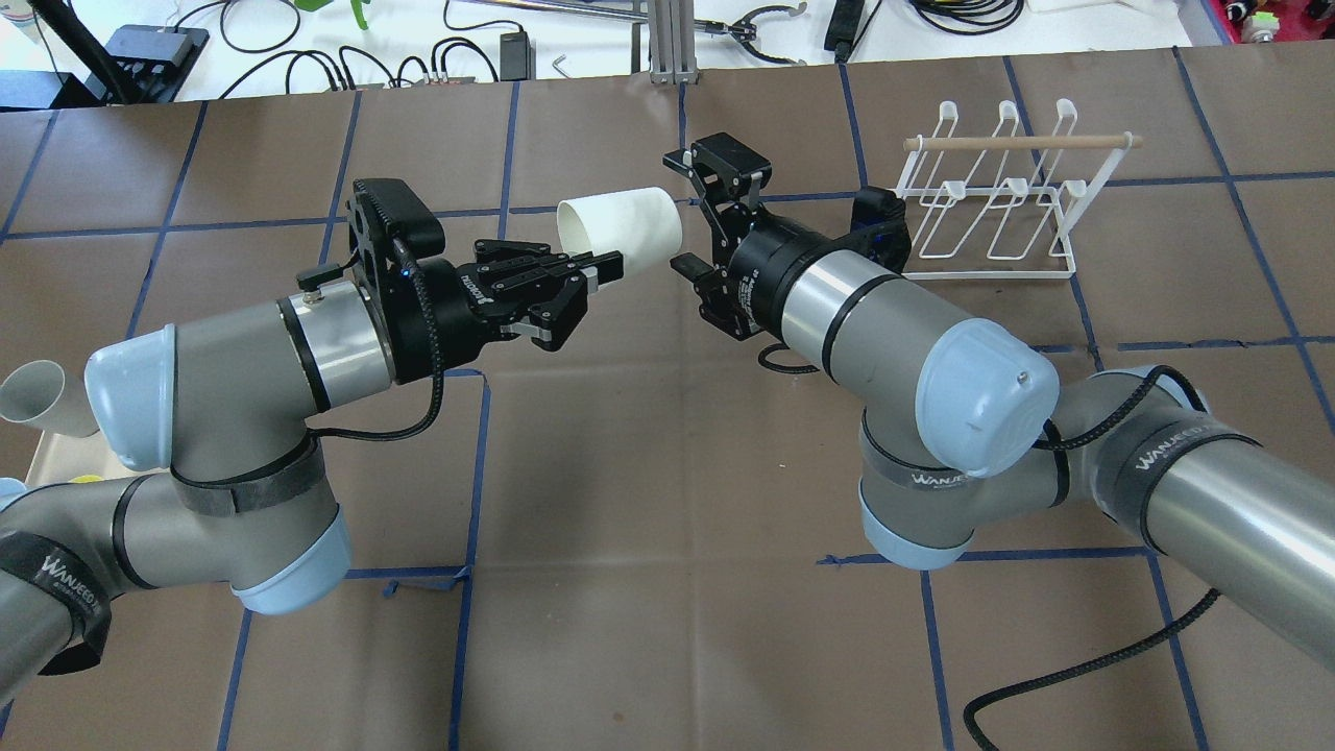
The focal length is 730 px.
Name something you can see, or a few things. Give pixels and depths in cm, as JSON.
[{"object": "coiled black cable", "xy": [960, 17], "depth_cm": 120.8}, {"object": "aluminium frame post", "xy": [672, 56], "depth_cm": 102.7}, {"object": "black power adapter", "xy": [515, 51], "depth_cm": 121.6}]
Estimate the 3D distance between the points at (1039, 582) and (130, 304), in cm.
117.0
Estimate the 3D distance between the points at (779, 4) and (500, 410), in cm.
85.7
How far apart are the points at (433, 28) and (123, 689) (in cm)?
106.9
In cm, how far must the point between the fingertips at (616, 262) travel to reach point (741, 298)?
11.6
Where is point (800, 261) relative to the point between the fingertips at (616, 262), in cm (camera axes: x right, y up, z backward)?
12.5, -1.3, 9.1
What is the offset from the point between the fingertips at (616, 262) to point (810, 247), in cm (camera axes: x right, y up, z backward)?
13.2, -0.5, 9.4
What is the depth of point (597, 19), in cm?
122.9
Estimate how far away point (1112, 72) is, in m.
1.037
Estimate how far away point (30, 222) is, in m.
1.039
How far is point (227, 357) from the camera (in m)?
0.410
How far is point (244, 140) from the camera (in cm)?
108.2
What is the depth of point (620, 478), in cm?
83.0
